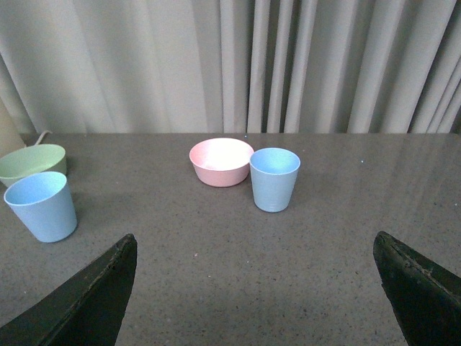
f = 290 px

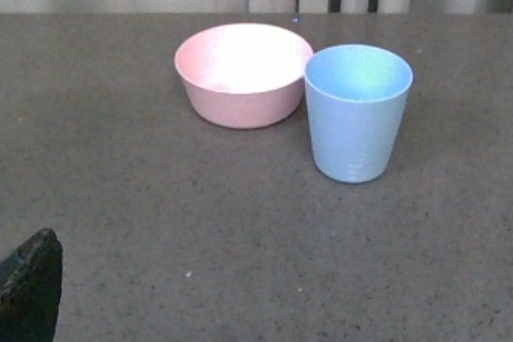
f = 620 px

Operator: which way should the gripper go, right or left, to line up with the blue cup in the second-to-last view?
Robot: Left.
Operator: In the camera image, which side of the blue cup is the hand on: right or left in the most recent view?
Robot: Left.
